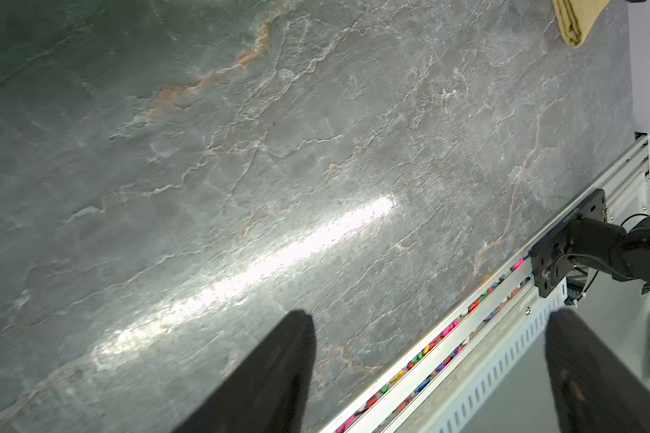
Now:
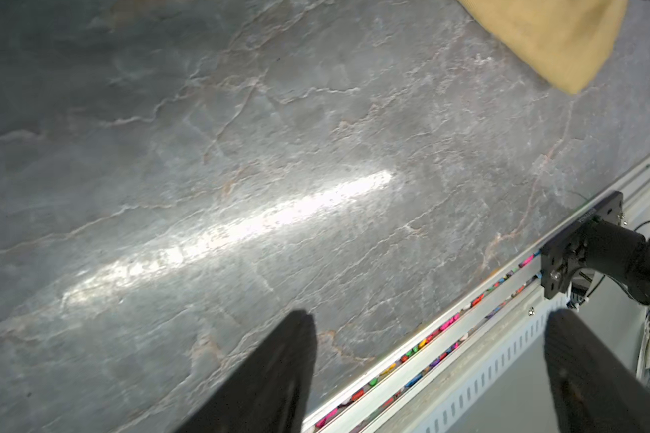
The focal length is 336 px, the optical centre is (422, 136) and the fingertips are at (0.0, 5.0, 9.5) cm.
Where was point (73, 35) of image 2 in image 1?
[120, 131]
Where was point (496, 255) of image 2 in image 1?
[485, 262]
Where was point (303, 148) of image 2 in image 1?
[300, 190]
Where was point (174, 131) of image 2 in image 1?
[198, 192]
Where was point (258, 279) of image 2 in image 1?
[274, 304]
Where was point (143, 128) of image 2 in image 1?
[175, 193]
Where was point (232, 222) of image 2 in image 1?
[249, 258]
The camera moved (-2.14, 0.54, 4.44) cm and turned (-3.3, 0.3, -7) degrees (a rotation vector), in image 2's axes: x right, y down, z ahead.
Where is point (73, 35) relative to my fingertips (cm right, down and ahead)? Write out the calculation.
Same point in image 1: (120, 131)
Lens distortion: small
Corrected for the turn = (120, 131) rotated by (3.3, -0.3, 7) degrees = (119, 74)
Parallax in x = 119 − 73 = 46 px
Pixels from centre = 119 − 422 = -303 px
Depth = (focal length × move right − pixels from centre × move ahead) / parallax = (336 × (-2.14) − (-303) × 4.44) / 46 = (-719.04 − (-1345.32)) / 46 = 626.28 / 46 = 13.6 cm
Right of the camera ≈ -14.2 cm
Down from the camera ≈ -3.9 cm
From the fingertips = (right, down, depth) − fingertips = (-14.2, -3.9, 13.6) − (0.0, 5.0, 9.5) = (-14.2, -8.9, 4.1) cm
Between the fingers? no
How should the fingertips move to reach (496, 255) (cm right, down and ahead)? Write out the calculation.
Same point in image 1: (485, 262)
Lens distortion: small
Corrected for the turn = (485, 262) rotated by (3.3, -0.3, 7) degrees = (468, 247)
Parallax in x = 468 − 496 = -28 px
Pixels from centre = 468 − 422 = 46 px
Depth = (focal length × move right − pixels from centre × move ahead) / parallax = (336 × (-2.14) − 46 × 4.44) / (-28) = (-719.04 − 204.24) / (-28) = -923.28 / (-28) = 33.0 cm
Right of the camera ≈ 7.3 cm
Down from the camera ≈ 11.0 cm
From the fingertips = (right, down, depth) − fingertips = (7.3, 11.0, 33.0) − (0.0, 5.0, 9.5) = (7.3, 6.0, 23.5) cm
Between the fingers? no
